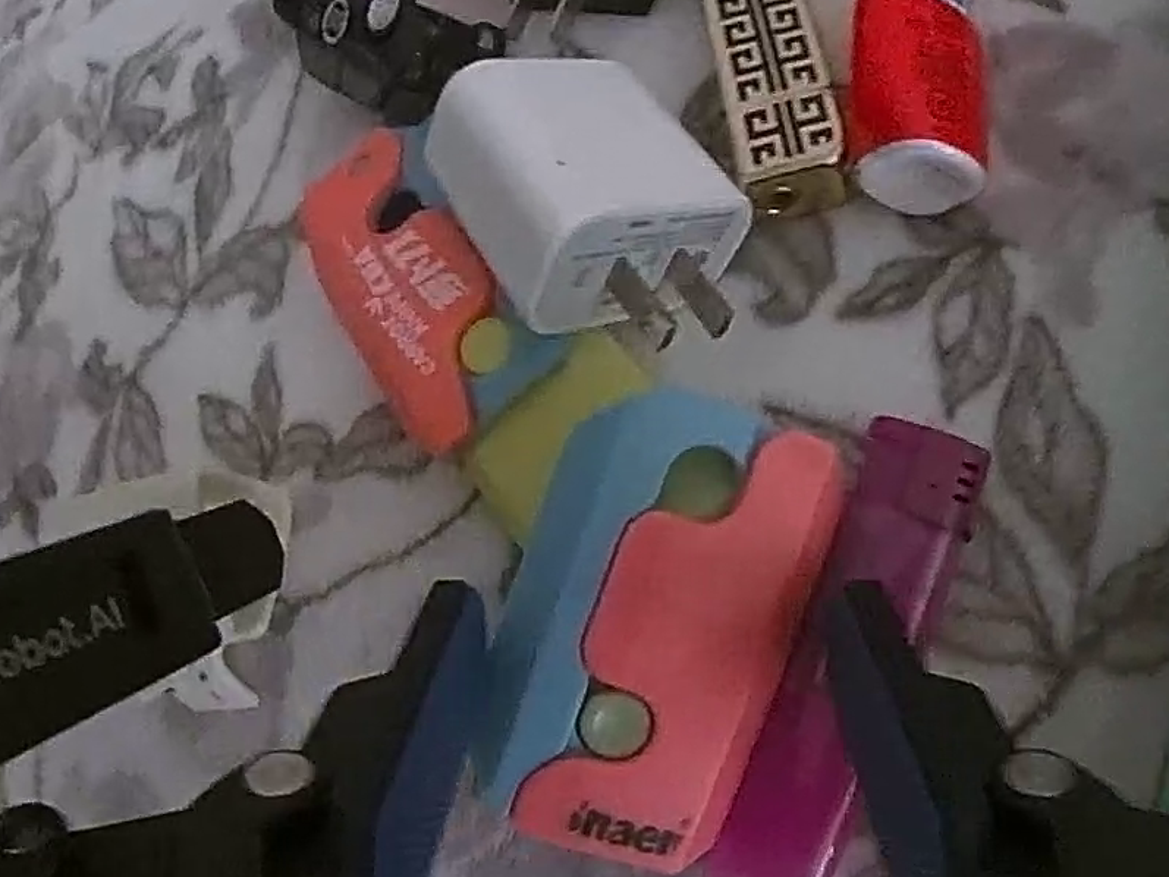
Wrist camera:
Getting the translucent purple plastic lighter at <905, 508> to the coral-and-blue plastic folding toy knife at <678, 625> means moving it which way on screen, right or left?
Left

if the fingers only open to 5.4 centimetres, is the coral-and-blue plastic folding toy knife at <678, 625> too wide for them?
No

